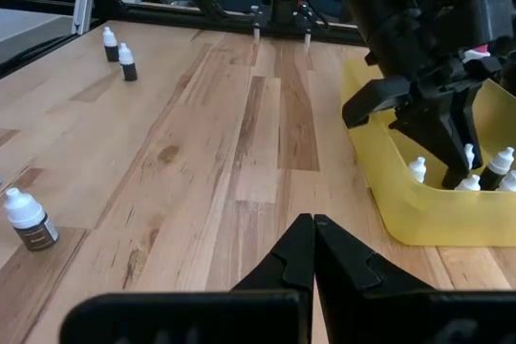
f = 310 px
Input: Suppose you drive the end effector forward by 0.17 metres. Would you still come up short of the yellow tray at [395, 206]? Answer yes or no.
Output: No.
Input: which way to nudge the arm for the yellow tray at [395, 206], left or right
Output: Should be right.
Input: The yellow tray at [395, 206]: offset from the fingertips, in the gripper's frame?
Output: Move 0.079 metres right, 0.053 metres down and 0.119 metres forward.
